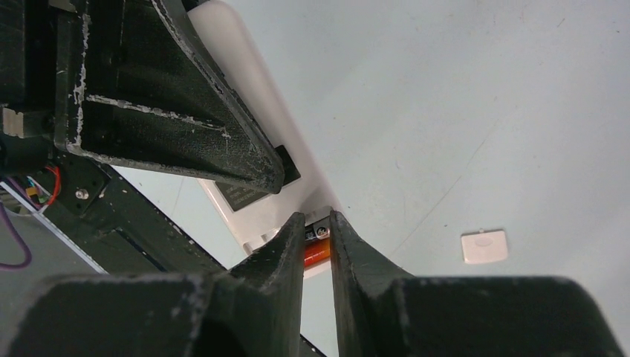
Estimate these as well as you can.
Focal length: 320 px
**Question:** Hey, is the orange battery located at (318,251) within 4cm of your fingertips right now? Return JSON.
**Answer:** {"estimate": true}

